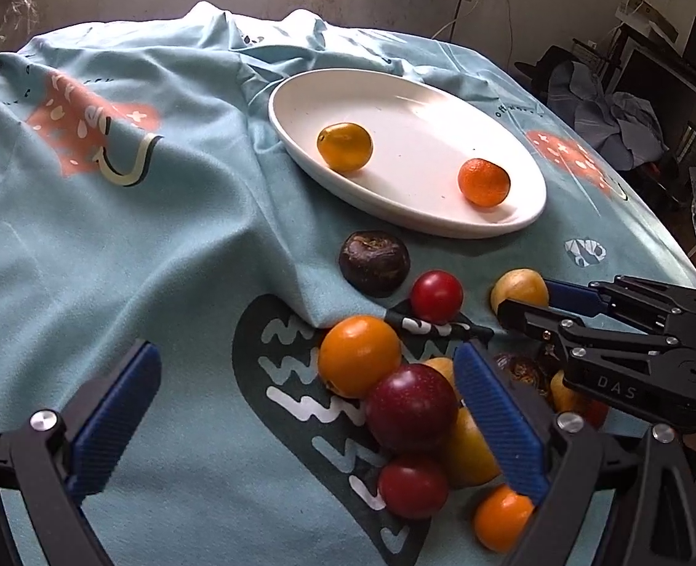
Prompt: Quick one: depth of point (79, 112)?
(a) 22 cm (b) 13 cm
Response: (a)

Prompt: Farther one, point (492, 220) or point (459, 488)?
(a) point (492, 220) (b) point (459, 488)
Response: (a)

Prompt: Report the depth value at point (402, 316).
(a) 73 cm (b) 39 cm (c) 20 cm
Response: (c)

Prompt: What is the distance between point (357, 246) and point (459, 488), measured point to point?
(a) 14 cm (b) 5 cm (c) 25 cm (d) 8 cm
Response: (a)

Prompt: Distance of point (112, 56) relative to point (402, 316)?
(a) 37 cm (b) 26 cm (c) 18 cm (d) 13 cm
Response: (a)

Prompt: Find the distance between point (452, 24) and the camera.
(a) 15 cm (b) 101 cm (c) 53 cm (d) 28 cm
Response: (b)

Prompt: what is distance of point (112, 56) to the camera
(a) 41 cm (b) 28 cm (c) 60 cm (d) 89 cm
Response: (b)

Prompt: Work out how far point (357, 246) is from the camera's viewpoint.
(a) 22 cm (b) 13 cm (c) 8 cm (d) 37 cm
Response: (a)

